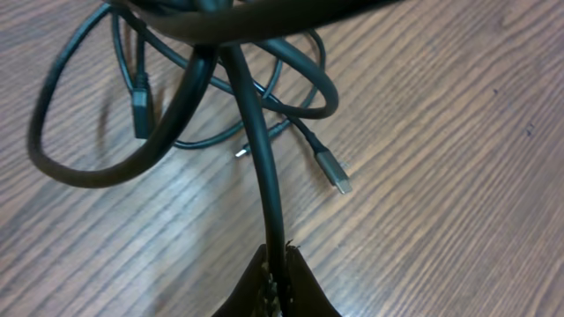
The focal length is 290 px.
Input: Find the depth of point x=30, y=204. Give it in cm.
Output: That's 16.2 centimetres.
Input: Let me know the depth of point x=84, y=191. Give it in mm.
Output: Estimated at 168 millimetres.
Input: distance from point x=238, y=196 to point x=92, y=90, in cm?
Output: Straight line: 11.5 centimetres.
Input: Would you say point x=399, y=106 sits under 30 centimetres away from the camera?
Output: Yes.
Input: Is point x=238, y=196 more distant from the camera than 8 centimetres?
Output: Yes.
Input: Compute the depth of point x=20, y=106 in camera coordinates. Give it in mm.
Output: It's about 171 millimetres away.
